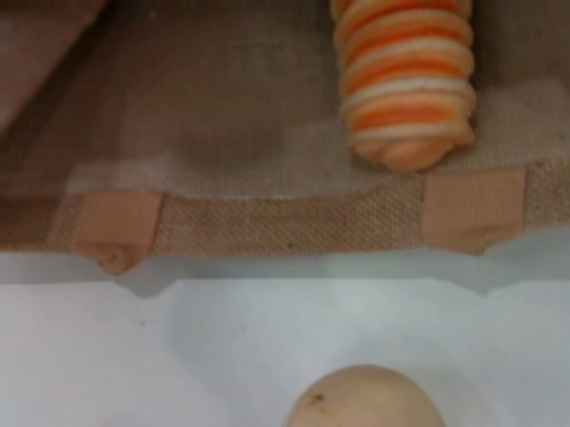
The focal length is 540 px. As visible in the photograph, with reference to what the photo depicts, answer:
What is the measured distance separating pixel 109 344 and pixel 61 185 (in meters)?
0.08

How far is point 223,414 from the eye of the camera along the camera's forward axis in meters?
0.24

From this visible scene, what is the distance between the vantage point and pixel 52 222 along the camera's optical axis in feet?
0.86

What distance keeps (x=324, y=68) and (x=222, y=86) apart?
0.06 meters

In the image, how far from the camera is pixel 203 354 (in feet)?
0.83

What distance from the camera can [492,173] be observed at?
230mm

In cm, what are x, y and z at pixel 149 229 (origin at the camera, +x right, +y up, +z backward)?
(-6.8, -0.7, -25.8)

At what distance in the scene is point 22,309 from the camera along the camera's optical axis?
279 millimetres

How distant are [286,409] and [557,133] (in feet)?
0.54

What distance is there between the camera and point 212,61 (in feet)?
1.00

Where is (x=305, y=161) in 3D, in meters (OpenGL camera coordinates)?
(0.007, 0.027, -0.267)

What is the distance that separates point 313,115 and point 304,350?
11.8 cm

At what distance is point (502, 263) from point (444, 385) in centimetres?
6.0

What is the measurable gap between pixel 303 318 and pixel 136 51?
0.607ft

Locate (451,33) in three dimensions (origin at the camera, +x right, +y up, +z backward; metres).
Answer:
(0.069, 0.078, -0.232)

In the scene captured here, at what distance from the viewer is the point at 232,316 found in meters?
0.26

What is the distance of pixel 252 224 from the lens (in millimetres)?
254

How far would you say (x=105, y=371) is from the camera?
258mm
